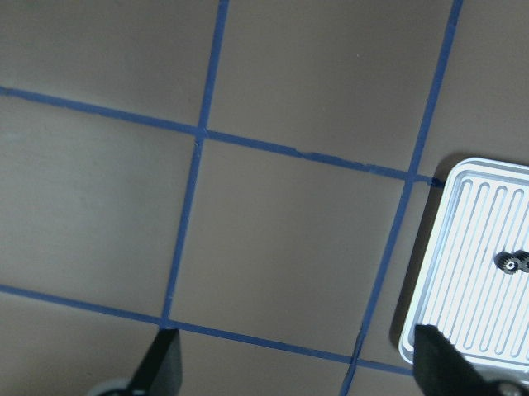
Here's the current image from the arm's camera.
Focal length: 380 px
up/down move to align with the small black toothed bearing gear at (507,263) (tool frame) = down by 5 centimetres
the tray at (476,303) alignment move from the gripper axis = right by 24 centimetres; down by 10 centimetres
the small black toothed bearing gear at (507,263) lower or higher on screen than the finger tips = higher
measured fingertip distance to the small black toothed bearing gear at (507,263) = 39 centimetres
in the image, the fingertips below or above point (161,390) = above
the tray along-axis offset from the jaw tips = 29 centimetres
